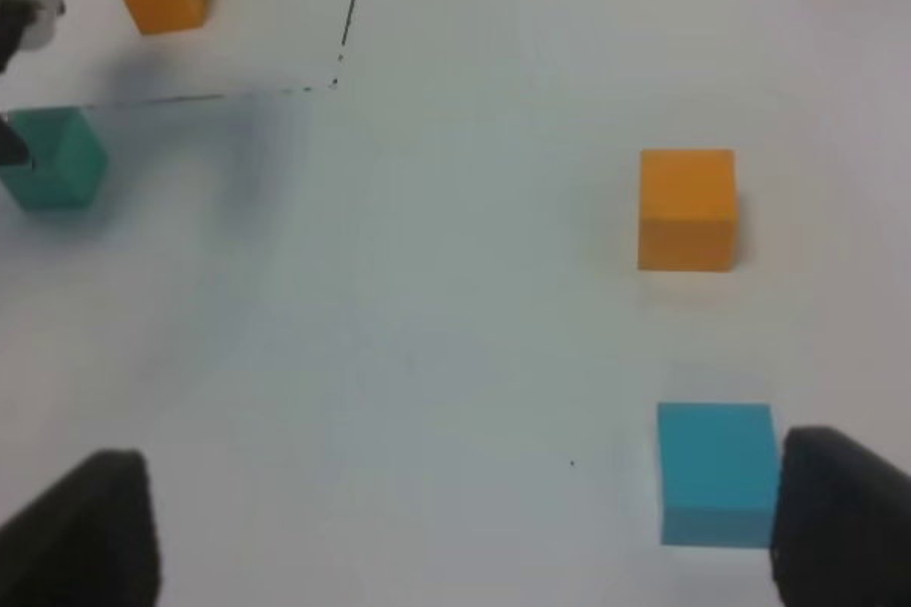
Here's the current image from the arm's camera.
**Question:** If the blue cube @ (x=719, y=453) and the teal-green cube @ (x=67, y=168) traded places in a tray, with the blue cube @ (x=719, y=453) moving to where the teal-green cube @ (x=67, y=168) is, which way in the image would the blue cube @ (x=719, y=453) move, right or left?
A: right B: left
**Answer:** B

**Question:** Would you disagree or agree that, from the camera's view, the orange block @ (x=688, y=188) is not on the gripper's right?
A: disagree B: agree
**Answer:** A

**Question:** If the robot must leave behind whichever item appears nearer the top of the photo, which of the teal-green cube @ (x=67, y=168) or the blue cube @ (x=719, y=453) does it take?
A: the teal-green cube B: the blue cube
**Answer:** B

**Question:** After a vertical flip of this frame, where would the orange block @ (x=688, y=188) appear: left or right?
A: right B: left
**Answer:** A

**Question:** Suppose someone mistakenly exchanged the positions of the blue cube @ (x=719, y=453) and the teal-green cube @ (x=67, y=168). Would the blue cube @ (x=719, y=453) end up on the right or left of the teal-green cube @ (x=67, y=168) from this camera's view?
A: left B: right
**Answer:** A

**Question:** If the photo is rotated 90 degrees clockwise, which ends up farther right: the teal-green cube @ (x=67, y=168) or the blue cube @ (x=719, y=453)?
A: the blue cube B: the teal-green cube
**Answer:** B

